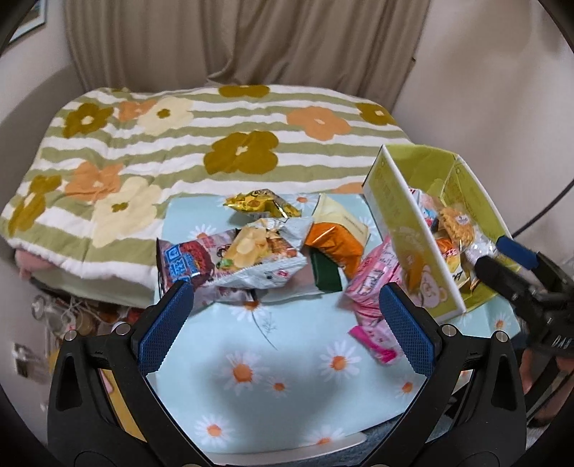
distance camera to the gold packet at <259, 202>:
337 mm
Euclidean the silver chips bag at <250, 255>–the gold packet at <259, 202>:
114 mm
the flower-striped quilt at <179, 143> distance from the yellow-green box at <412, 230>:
808 mm
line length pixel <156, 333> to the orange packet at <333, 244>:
276 mm
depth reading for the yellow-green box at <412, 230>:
297 mm
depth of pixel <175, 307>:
86 mm
